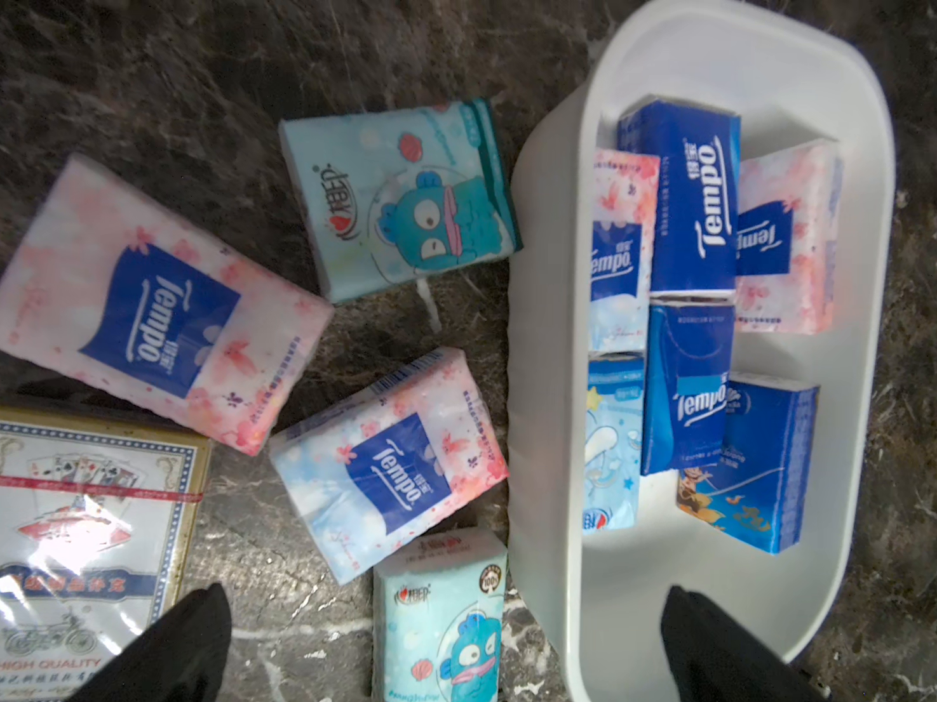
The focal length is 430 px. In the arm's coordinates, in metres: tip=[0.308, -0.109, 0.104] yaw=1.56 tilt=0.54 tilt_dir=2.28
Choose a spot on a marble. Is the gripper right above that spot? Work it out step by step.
Marble: at (163, 86)
Spot straight below the gripper: (385, 505)
Offset right in the image ≈ -0.060 m
Offset up in the image ≈ 0.129 m
Image right, in the arm's axes = (cos(yaw), sin(yaw)) = (cos(1.56), sin(1.56)) = (0.011, 1.000)
Image up, in the arm's axes = (-sin(yaw), cos(yaw)) = (-1.000, 0.011)
Move = offset right · image right + offset up · image up = -0.060 · (0.011, 1.000) + 0.129 · (-1.000, 0.011) = (-0.130, -0.059) m
Target = tip + move = (0.308, -0.109) + (-0.130, -0.059) = (0.178, -0.168) m
Length of the move = √((-0.130)² + (-0.059)²) = 0.143 m
Lined up (within 0.02 m)? 0.143 ≥ 0.02, so no
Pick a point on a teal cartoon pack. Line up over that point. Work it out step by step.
Teal cartoon pack: at (396, 176)
Spot straight below the gripper: (385, 505)
Offset right in the image ≈ 0.006 m
Offset up in the image ≈ 0.103 m
Image right, in the arm's axes = (cos(yaw), sin(yaw)) = (cos(1.56), sin(1.56)) = (0.011, 1.000)
Image up, in the arm's axes = (-sin(yaw), cos(yaw)) = (-1.000, 0.011)
Move = offset right · image right + offset up · image up = 0.006 · (0.011, 1.000) + 0.103 · (-1.000, 0.011) = (-0.103, 0.007) m
Target = tip + move = (0.308, -0.109) + (-0.103, 0.007) = (0.205, -0.102) m
Length of the move = √((-0.103)² + 0.007²) = 0.103 m
Lined up already (within 0.02 m)? 0.103 ≥ 0.02, so no
